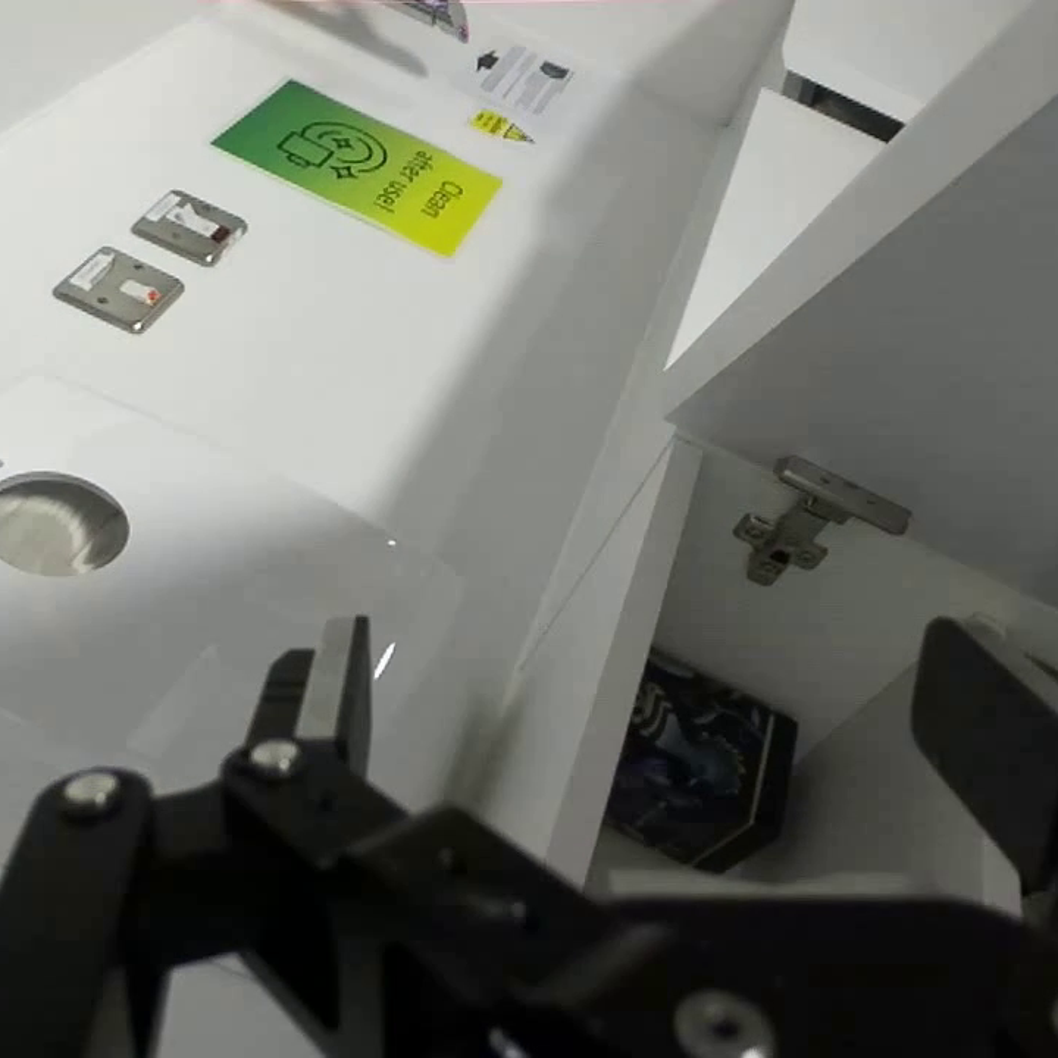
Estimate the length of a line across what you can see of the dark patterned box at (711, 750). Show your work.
True span ≈ 12.4 cm
Opposite edges: (680, 862), (730, 686)
Apparent span = √((730 - 680)² + (862 - 686)²) = 183 px
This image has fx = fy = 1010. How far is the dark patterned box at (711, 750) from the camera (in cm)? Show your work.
Distance from the camera = focal length × true span / apparent span = 1010 × 12.4 / 183 = 68.4 cm
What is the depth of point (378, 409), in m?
0.901
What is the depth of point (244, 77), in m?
1.198
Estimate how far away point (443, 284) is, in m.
1.049
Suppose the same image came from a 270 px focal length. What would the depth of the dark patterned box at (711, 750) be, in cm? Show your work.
Distance from the camera = focal length × true span / apparent span = 270 × 12.4 / 183 = 18.3 cm
